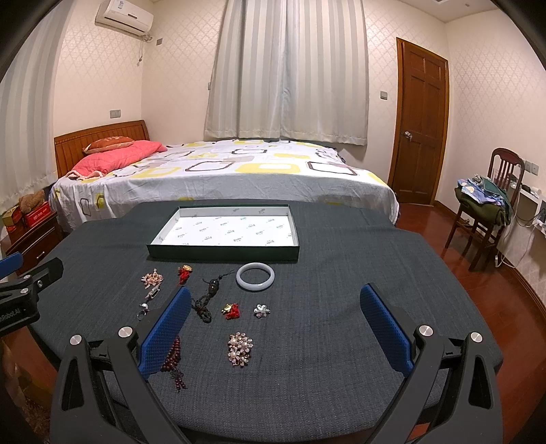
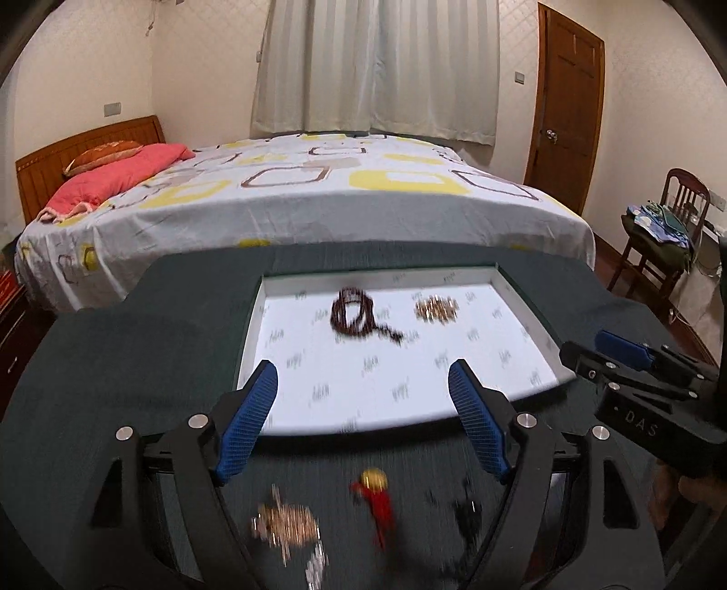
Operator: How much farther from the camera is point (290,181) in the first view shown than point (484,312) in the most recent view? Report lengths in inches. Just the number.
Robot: 15.7
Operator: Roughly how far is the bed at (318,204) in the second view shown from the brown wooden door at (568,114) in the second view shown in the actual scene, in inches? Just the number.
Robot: 91.6
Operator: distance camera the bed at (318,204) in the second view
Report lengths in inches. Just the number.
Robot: 19.9
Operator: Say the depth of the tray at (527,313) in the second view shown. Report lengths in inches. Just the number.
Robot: 11.9
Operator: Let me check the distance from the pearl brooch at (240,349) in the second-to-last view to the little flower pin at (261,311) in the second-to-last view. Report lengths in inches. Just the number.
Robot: 2.8
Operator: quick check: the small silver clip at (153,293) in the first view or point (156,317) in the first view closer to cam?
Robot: point (156,317) in the first view
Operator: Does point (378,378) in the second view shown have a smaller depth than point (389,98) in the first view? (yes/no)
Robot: yes
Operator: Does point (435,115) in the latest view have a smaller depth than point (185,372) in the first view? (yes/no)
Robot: no
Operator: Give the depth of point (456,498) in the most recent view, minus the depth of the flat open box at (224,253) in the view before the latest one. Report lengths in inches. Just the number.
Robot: -9.3
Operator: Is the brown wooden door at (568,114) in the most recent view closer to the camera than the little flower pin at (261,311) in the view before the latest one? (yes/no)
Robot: no
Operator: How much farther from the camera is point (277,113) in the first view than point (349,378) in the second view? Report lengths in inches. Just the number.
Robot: 60.6
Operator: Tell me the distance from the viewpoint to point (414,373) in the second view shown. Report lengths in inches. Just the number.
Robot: 10.2
